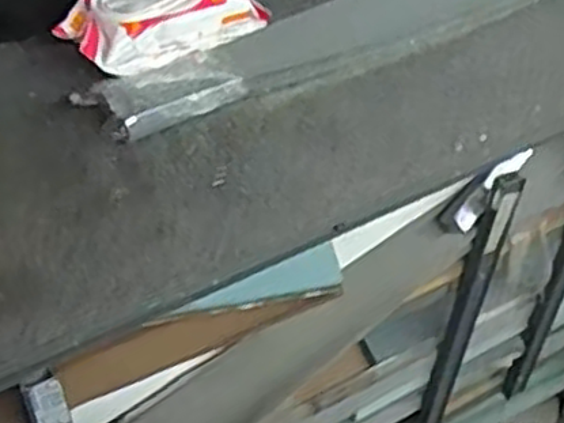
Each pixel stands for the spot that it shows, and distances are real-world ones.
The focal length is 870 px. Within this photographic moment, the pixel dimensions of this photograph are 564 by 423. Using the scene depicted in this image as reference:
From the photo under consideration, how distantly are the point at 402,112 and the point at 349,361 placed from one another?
36.4 centimetres

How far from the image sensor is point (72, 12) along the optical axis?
702 mm

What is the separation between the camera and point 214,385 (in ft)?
2.447

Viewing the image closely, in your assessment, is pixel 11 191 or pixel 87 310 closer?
pixel 87 310

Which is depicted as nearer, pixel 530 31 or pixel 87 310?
pixel 87 310

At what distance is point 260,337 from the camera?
2.480 ft

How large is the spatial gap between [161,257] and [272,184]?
0.106 metres

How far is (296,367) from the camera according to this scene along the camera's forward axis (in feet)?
2.539

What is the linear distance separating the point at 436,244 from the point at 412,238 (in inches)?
0.99

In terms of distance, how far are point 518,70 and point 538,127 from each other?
0.075 metres

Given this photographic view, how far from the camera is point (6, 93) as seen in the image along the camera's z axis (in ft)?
2.294

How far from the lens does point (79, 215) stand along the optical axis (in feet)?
2.009

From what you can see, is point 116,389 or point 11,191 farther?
point 116,389

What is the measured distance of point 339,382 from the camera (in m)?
0.979

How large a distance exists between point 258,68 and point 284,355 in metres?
0.249

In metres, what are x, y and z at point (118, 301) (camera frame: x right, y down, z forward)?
(-0.104, 0.057, 0.566)

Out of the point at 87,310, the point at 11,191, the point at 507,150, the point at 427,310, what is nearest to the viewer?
the point at 87,310

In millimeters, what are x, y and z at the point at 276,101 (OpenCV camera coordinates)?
(-4, -92, 725)

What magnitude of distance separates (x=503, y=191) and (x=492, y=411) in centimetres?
62.9

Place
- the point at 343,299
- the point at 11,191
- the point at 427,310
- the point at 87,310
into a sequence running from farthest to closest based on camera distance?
1. the point at 427,310
2. the point at 343,299
3. the point at 11,191
4. the point at 87,310

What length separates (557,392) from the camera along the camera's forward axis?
1398mm

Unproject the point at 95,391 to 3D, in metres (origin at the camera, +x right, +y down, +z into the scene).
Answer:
(-0.148, 0.142, 0.708)

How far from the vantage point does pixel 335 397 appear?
975 millimetres
